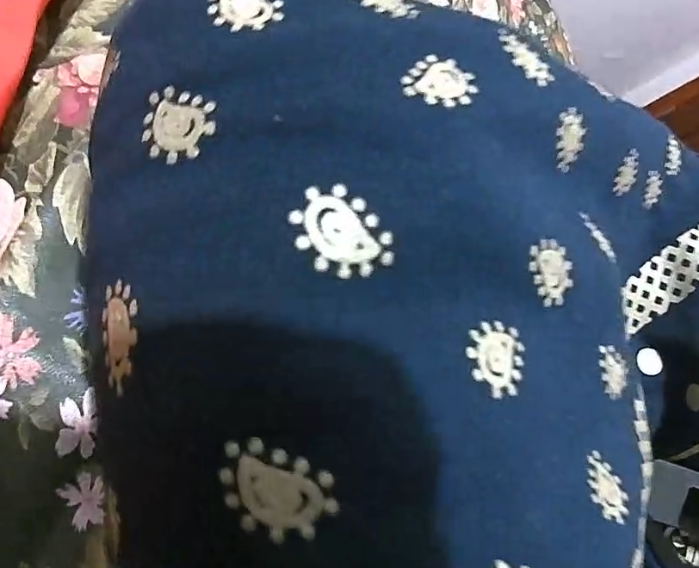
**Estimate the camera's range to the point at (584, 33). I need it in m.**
1.595 metres

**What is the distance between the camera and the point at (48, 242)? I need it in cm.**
11.6 centimetres

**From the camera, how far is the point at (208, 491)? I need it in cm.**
6.0 centimetres

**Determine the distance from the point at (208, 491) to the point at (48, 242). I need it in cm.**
8.8 centimetres

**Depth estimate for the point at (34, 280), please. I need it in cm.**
11.2 centimetres

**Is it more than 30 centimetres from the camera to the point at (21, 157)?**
Nope

